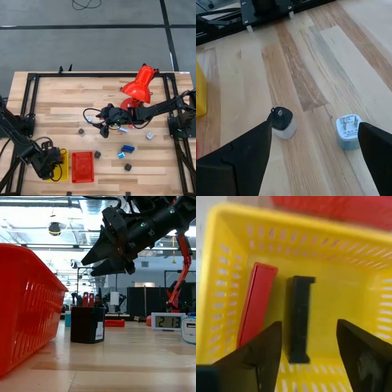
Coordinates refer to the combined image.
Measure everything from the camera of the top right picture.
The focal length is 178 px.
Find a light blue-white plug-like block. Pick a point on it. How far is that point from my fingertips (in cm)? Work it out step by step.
Where the fingertips would meet: pixel (316, 129), depth: about 10.9 cm
Light blue-white plug-like block: pixel (347, 130), depth: about 19.8 cm
Ahead = object depth - fingertip depth = 19.8 - 10.9 = 8.9 cm
Right of the fingertips: about 4.3 cm
Down from the fingertips: about 1.7 cm
Straight-line distance = sqrt(ahead^2 + right^2 + down^2) = sqrt(8.9^2 + 4.3^2 + 1.7^2) = 10.0 cm
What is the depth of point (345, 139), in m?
0.20
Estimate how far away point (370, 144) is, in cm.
9.1
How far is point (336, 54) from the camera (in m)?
0.33
